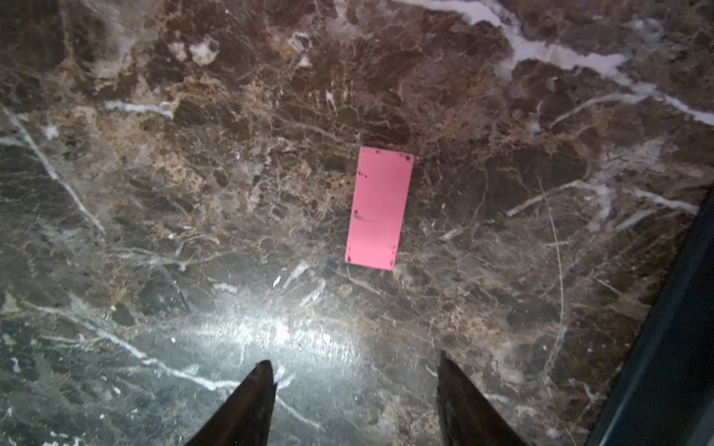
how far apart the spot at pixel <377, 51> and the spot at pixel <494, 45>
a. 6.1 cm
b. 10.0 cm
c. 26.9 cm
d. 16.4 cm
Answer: a
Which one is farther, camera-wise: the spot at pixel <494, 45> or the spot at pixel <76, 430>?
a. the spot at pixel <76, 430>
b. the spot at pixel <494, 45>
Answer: a
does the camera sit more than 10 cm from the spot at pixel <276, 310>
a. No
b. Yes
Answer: b
